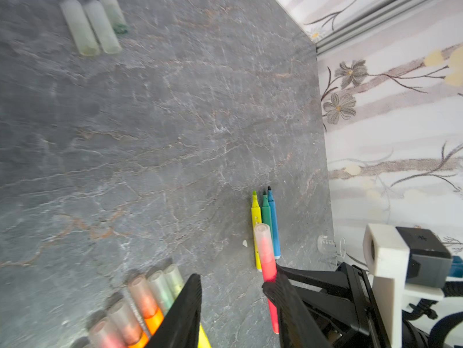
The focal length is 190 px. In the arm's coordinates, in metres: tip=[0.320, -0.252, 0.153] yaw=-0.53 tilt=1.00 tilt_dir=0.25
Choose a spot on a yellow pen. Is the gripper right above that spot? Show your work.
Yellow pen: pixel (255, 209)
Spot straight below the gripper: (127, 246)
Offset right in the image ≈ 0.185 m
Offset up in the image ≈ 0.031 m
Image right, in the arm's axes = (cos(yaw), sin(yaw)) = (cos(-0.53), sin(-0.53)) = (0.863, -0.506)
Image up, in the arm's axes = (-sin(yaw), cos(yaw)) = (0.506, 0.863)
Move = offset right * image right + offset up * image up = 0.185 * (0.863, -0.506) + 0.031 * (0.506, 0.863) = (0.175, -0.067) m
Goal = tip + move = (0.320, -0.252) + (0.175, -0.067) = (0.495, -0.319) m
Length of the move = sqrt(0.175^2 + (-0.067)^2) = 0.187 m
Lined up (within 0.02 m)? 0.187 >= 0.02, so no
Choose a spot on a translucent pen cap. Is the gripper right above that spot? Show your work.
Translucent pen cap: pixel (139, 289)
Spot straight below the gripper: (127, 246)
Offset right in the image ≈ 0.010 m
Offset up in the image ≈ -0.036 m
Image right, in the arm's axes = (cos(yaw), sin(yaw)) = (cos(-0.53), sin(-0.53)) = (0.863, -0.506)
Image up, in the arm's axes = (-sin(yaw), cos(yaw)) = (0.506, 0.863)
Move = offset right * image right + offset up * image up = 0.010 * (0.863, -0.506) + (-0.036) * (0.506, 0.863) = (-0.010, -0.036) m
Goal = tip + move = (0.320, -0.252) + (-0.010, -0.036) = (0.310, -0.288) m
Length of the move = sqrt((-0.010)^2 + (-0.036)^2) = 0.037 m
Lined up (within 0.02 m)? 0.037 >= 0.02, so no
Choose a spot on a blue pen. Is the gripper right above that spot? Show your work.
Blue pen: pixel (270, 197)
Spot straight below the gripper: (127, 246)
Offset right in the image ≈ 0.230 m
Offset up in the image ≈ 0.050 m
Image right, in the arm's axes = (cos(yaw), sin(yaw)) = (cos(-0.53), sin(-0.53)) = (0.863, -0.506)
Image up, in the arm's axes = (-sin(yaw), cos(yaw)) = (0.506, 0.863)
Move = offset right * image right + offset up * image up = 0.230 * (0.863, -0.506) + 0.050 * (0.506, 0.863) = (0.224, -0.073) m
Goal = tip + move = (0.320, -0.252) + (0.224, -0.073) = (0.544, -0.325) m
Length of the move = sqrt(0.224^2 + (-0.073)^2) = 0.236 m
Lined up (within 0.02 m)? 0.236 >= 0.02, so no
